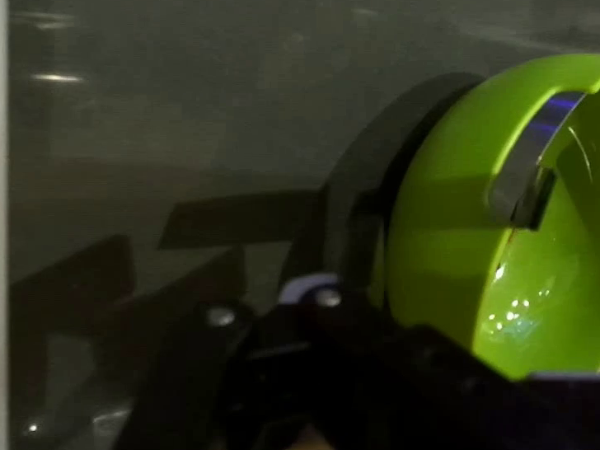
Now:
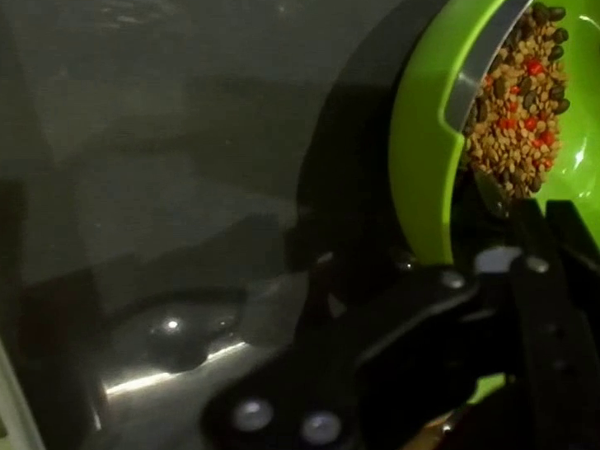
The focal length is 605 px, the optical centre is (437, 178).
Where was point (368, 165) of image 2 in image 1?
[356, 244]
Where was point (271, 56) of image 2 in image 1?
[301, 119]
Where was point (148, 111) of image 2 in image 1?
[175, 156]
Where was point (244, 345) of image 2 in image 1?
hidden
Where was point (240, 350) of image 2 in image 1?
out of view
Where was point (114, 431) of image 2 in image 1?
out of view
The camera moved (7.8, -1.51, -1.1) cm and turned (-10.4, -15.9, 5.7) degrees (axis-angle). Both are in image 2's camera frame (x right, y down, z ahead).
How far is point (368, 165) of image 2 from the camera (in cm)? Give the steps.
Same point in image 1: (356, 244)
Lens distortion: small
Without the rotation = (356, 244) rotated by (10.4, 15.9, -5.7) degrees = (527, 133)
Shift in x = 527 - 368 = 159 px
Pixels from centre = 527 - 437 = 90 px
Depth = (focal length * move right - pixels from centre * move ahead) / shift = (605 * 7.8 - 90 * (-1.1)) / 159 = (4719 - (-99)) / 159 = 4818 / 159 = 30.3 cm
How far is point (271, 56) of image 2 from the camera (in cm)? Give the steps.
Same point in image 1: (301, 119)
Lens distortion: small
Without the rotation = (301, 119) rotated by (10.4, 15.9, -5.7) degrees = (459, 13)
Shift in x = 459 - 271 = 188 px
Pixels from centre = 459 - 437 = 22 px
Depth = (focal length * move right - pixels from centre * move ahead) / shift = (605 * 7.8 - 22 * (-1.1)) / 188 = (4719 - (-24.2)) / 188 = 4743.2 / 188 = 25.2 cm
